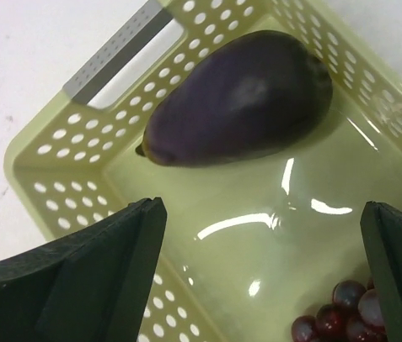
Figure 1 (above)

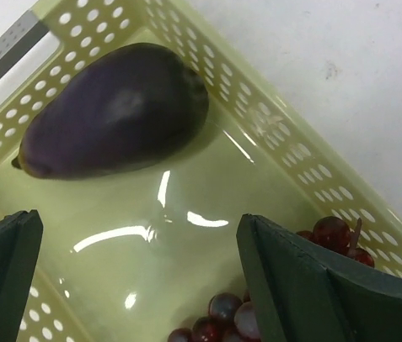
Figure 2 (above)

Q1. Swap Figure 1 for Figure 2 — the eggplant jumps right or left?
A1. Left.

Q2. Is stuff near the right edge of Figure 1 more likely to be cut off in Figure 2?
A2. No.

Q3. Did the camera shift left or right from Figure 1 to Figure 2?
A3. Right.

